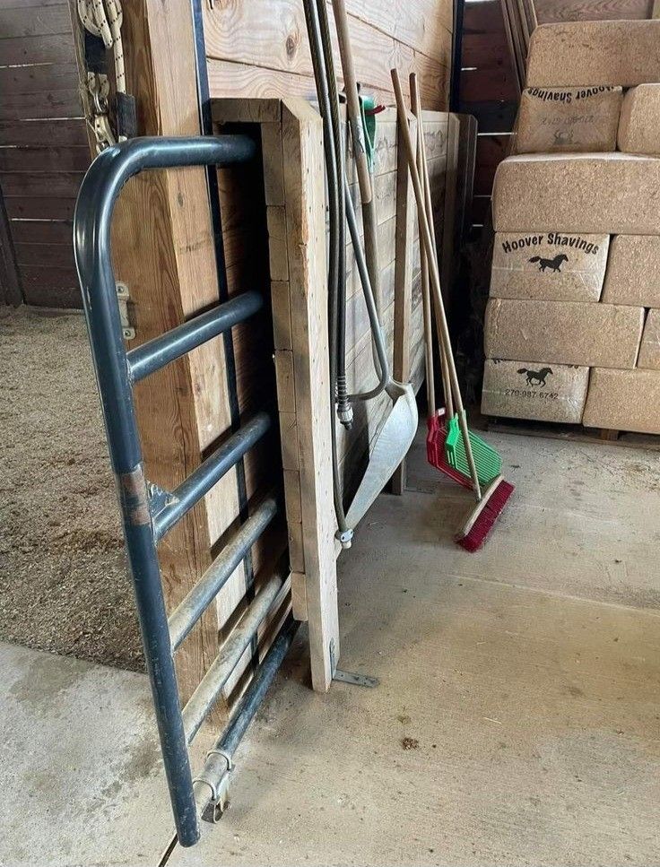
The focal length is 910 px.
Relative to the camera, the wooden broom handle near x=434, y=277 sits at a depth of 2.81 metres.
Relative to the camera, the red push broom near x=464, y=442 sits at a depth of 3.02 metres.
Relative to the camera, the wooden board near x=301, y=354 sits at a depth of 1.91 metres.
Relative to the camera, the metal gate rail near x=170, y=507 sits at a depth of 1.63 metres.
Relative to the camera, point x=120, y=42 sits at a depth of 1.57 metres.
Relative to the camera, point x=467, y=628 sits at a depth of 2.47 metres.
